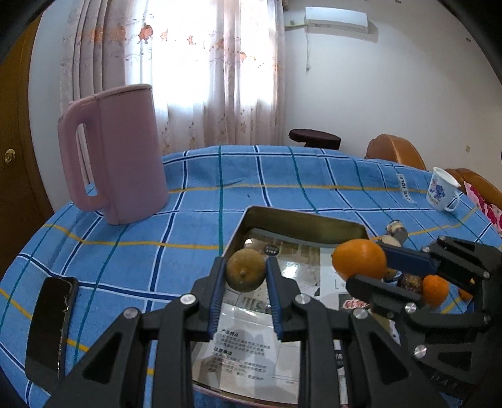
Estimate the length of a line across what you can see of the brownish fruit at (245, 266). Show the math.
Actual size ≈ 2.7 cm
Opposite edges: (245, 248), (245, 292)
Apparent size = 292 − 248 = 44 px
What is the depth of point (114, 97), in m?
0.177
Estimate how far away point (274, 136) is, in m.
2.186
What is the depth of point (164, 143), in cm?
96.8
